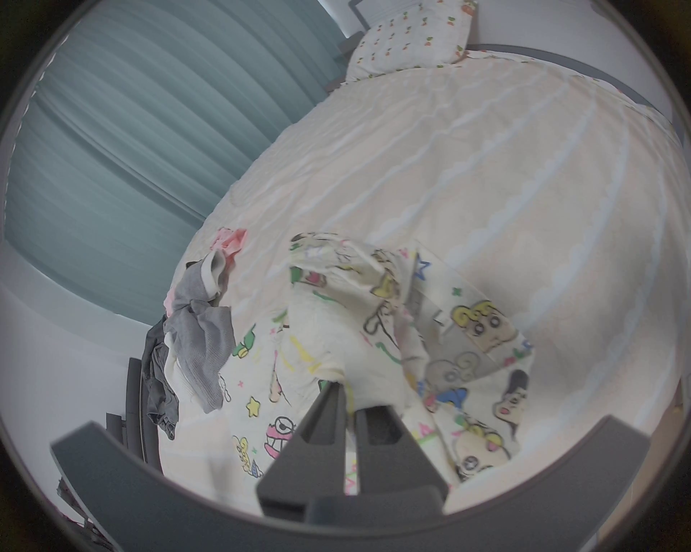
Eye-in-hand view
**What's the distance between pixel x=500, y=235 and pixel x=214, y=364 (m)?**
about 0.412 m

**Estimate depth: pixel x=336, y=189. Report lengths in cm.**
about 28.2 cm

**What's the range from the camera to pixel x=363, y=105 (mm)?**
about 414 mm

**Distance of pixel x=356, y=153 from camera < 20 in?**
yes

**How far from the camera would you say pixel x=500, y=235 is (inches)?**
about 5.2 in

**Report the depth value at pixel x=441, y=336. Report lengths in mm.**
about 128 mm

